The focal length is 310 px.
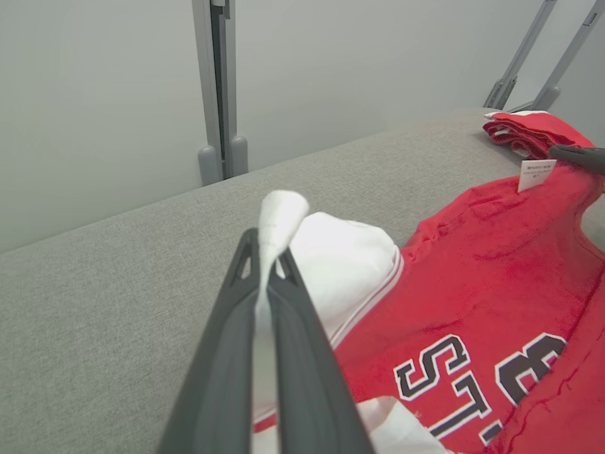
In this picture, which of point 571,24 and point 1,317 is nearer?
point 1,317

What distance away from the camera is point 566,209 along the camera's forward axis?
307 millimetres

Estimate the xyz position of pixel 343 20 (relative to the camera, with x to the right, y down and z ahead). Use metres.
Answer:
(0.083, -0.414, 0.605)

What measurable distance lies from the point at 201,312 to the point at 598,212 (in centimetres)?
47.6

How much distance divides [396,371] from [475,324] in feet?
0.275

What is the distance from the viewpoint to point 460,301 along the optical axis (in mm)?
275

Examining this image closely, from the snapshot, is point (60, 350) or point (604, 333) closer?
point (60, 350)

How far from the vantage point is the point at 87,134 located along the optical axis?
1.538 feet

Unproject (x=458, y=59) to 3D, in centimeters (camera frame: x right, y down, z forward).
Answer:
(43.8, -47.2, 88.2)

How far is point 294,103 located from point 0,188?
0.575 m

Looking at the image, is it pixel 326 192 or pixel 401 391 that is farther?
pixel 326 192

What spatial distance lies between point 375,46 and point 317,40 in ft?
0.542

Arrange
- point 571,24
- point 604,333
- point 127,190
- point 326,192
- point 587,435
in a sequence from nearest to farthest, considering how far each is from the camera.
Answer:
point 587,435 → point 604,333 → point 326,192 → point 127,190 → point 571,24

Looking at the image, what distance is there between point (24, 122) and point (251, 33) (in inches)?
15.48

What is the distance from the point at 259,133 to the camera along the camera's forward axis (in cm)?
68.8

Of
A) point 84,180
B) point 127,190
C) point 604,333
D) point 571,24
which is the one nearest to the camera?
point 604,333

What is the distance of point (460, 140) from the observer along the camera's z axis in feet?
1.612

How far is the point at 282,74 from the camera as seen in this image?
0.616 meters

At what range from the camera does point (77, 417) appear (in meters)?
0.189

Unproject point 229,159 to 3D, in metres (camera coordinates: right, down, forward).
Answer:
(-0.169, -0.156, 0.692)

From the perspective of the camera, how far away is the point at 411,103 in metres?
0.900

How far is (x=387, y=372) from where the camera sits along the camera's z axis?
0.232 metres

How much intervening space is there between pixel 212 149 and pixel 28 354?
49.7 cm
